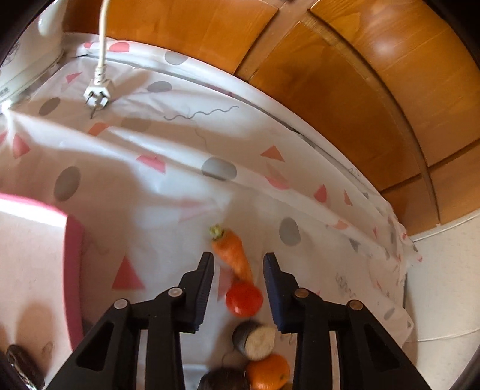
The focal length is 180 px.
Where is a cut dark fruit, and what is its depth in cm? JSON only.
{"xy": [255, 343], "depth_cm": 11.6}
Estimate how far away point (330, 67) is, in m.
0.16
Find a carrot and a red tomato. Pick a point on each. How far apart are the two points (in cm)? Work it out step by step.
Carrot: pixel (232, 253), depth ≈ 13.9 cm
Red tomato: pixel (244, 299), depth ≈ 12.7 cm
Gap across the image ≈ 3.5 cm
Depth gap = 13.9 - 12.7 = 1.2 cm
Total distance = √(gap across the image² + depth gap²) = √(3.5² + 1.2²) = 3.7 cm
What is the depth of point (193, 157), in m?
0.15
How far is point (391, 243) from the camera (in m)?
0.35
